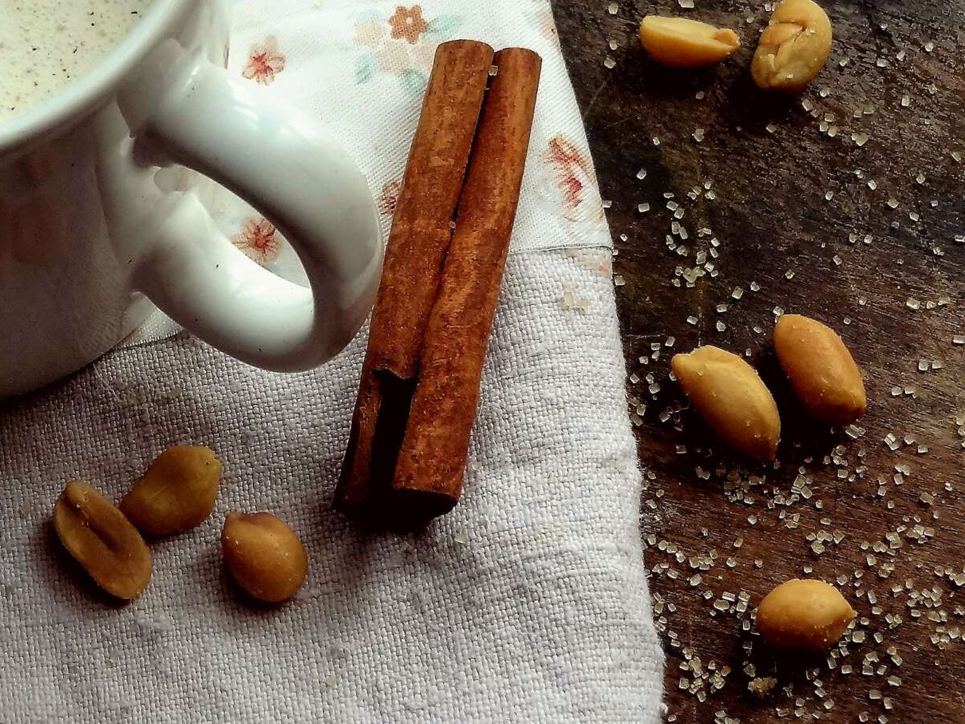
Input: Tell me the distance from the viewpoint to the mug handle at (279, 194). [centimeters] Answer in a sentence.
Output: From the viewpoint of this photo, the mug handle at (279, 194) is 27.6 cm away.
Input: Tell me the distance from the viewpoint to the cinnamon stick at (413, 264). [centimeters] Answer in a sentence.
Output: From the viewpoint of this photo, the cinnamon stick at (413, 264) is 35.2 cm away.
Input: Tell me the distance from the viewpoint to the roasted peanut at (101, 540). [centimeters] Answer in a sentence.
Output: From the viewpoint of this photo, the roasted peanut at (101, 540) is 34.1 cm away.
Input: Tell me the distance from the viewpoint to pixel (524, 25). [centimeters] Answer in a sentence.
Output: From the viewpoint of this photo, pixel (524, 25) is 37.8 cm away.
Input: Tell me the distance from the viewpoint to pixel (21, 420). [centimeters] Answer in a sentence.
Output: From the viewpoint of this photo, pixel (21, 420) is 34.9 cm away.
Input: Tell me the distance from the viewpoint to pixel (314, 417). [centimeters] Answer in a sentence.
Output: From the viewpoint of this photo, pixel (314, 417) is 35.2 cm away.
